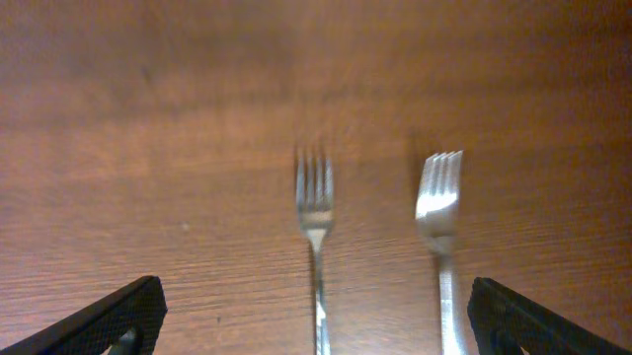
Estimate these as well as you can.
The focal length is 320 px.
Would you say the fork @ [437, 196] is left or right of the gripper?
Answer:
right
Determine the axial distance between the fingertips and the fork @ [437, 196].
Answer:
13 cm
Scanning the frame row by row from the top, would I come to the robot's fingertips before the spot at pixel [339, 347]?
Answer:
yes
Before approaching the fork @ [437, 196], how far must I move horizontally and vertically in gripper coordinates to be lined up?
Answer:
right by 9 cm, then down by 4 cm
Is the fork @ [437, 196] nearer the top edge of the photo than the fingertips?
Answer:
yes
